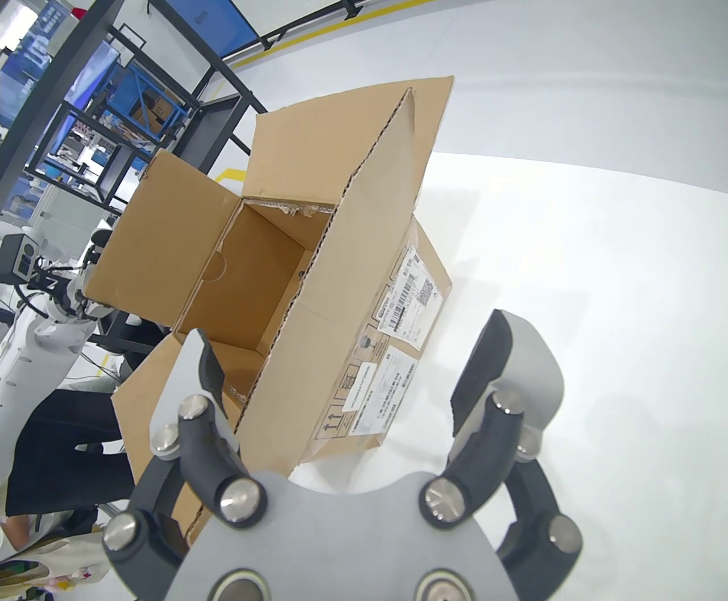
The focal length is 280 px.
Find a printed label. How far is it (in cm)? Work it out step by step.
Location: (393, 376)
Opposite edges: (366, 435), (403, 352)
Apparent span = √((403 − 366)² + (435 − 352)²) = 91 px
Actual span ≈ 10.1 cm
Depth = focal length × actual span ÷ apparent span = 280 × 10.1 ÷ 91 = 31.1 cm
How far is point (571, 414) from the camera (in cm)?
25.9
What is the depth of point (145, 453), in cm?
27.0
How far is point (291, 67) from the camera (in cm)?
244.7
